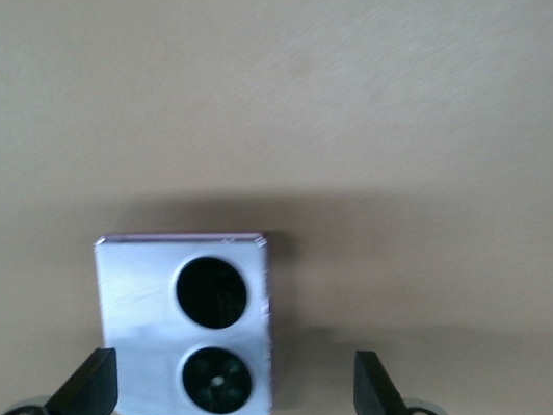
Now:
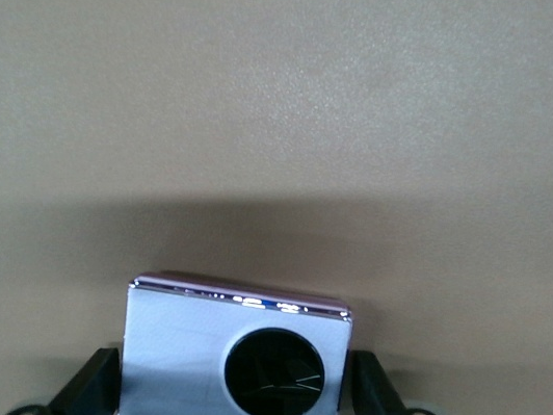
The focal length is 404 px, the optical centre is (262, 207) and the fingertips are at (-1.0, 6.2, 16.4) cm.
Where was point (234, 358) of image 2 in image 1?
[180, 283]
